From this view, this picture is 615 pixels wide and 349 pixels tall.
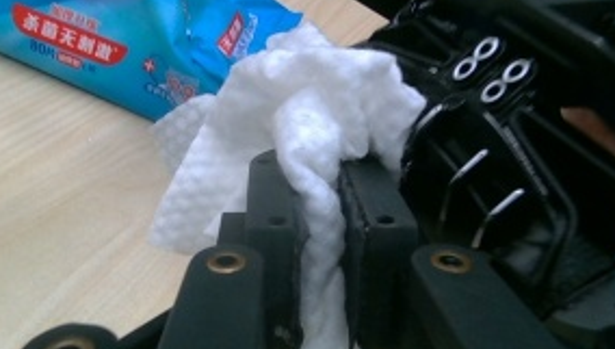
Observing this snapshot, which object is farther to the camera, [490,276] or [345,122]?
[345,122]

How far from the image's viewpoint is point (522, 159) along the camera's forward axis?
90mm

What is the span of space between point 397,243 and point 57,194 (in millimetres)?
184

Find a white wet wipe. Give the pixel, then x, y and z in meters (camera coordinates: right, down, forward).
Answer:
(295,115), at (-0.003, -0.012, 0.096)

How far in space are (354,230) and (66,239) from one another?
0.160m

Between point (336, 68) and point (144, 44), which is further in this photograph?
point (144, 44)

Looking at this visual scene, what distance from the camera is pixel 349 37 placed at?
0.390m

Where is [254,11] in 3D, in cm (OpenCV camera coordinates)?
(-3.4, -10.3, 29.2)

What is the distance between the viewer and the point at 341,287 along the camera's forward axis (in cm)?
9.5

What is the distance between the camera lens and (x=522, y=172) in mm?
90

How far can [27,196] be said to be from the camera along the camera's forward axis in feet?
0.657

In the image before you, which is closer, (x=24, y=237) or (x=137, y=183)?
(x=24, y=237)

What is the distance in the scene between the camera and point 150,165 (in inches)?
9.28

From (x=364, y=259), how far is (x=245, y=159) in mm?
44

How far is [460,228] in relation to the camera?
3.85 inches

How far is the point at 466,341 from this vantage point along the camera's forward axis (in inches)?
2.18

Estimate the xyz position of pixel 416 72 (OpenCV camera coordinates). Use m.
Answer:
(0.028, -0.026, 0.122)
